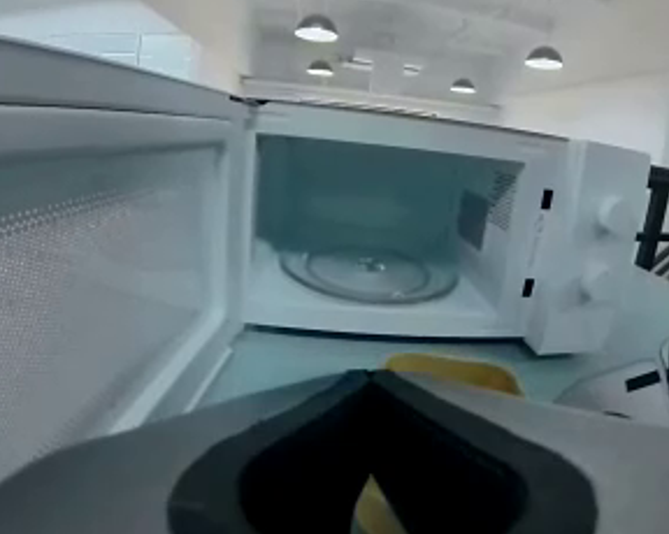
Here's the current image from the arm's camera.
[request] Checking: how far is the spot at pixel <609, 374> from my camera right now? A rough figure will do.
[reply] 0.14 m
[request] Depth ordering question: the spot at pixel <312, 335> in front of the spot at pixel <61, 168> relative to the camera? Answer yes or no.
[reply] No
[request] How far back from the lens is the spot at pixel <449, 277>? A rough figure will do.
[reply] 0.48 m
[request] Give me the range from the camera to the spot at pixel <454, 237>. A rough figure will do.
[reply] 0.54 m
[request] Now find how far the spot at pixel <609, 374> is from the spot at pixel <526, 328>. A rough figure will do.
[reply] 0.27 m
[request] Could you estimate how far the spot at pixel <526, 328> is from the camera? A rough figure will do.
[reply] 0.39 m
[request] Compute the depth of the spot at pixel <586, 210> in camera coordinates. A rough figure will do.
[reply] 0.31 m
